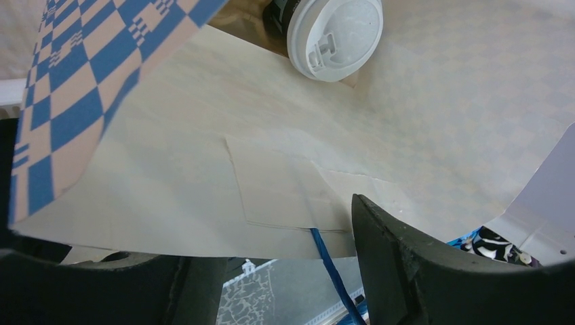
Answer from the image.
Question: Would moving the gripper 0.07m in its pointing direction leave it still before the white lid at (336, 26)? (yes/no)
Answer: Yes.

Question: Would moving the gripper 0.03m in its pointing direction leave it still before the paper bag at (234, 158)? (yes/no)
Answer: No.

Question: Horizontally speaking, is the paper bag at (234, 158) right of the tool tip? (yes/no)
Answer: No.

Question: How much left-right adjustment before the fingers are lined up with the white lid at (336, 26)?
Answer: Right 3.7cm.

